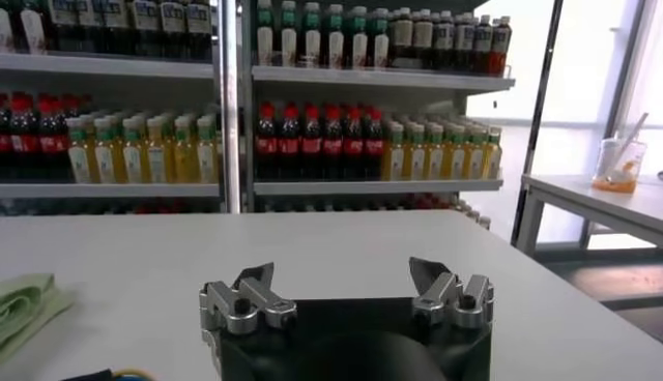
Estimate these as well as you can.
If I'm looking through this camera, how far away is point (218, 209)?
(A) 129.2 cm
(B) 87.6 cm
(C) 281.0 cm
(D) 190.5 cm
A

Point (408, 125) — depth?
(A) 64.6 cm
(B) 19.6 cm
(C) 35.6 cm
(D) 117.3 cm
D

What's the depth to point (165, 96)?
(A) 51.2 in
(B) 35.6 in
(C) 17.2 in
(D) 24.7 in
A

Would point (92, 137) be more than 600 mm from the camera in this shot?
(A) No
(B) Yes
B

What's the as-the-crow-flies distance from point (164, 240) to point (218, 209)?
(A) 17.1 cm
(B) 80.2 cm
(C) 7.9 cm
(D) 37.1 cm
B

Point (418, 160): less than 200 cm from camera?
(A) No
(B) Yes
B

